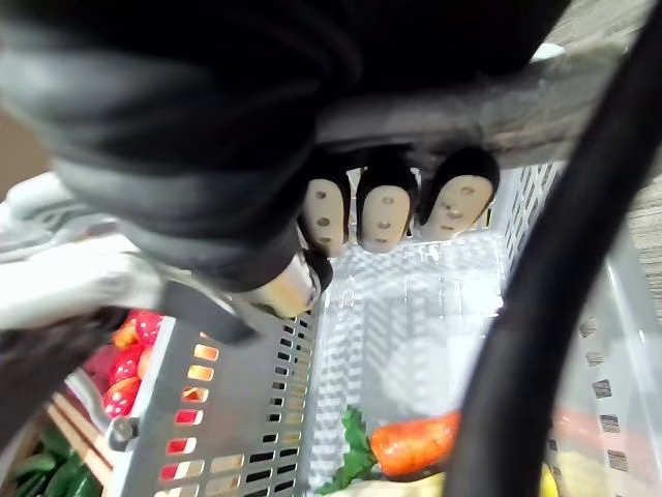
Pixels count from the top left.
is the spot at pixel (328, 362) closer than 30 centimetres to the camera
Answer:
Nope.
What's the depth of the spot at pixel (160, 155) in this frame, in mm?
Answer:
53 millimetres.
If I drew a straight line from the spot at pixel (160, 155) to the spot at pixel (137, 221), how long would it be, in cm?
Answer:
2 centimetres.
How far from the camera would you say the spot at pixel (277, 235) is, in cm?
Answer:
7 centimetres.
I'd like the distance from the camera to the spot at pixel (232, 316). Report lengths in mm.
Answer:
146 millimetres.
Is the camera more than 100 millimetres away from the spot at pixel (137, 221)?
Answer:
Nope.
